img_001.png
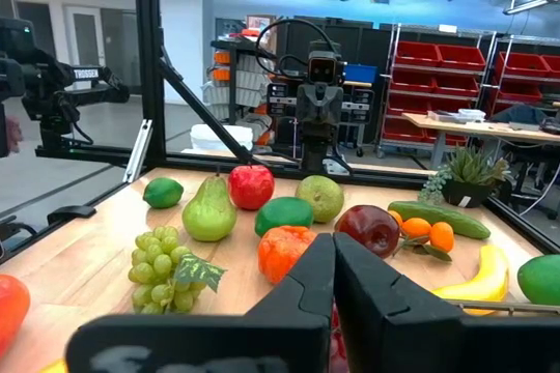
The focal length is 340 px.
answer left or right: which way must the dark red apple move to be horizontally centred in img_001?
left
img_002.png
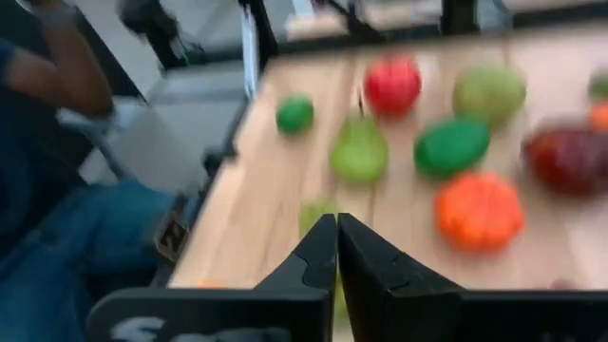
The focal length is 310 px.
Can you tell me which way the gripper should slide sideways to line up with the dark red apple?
right
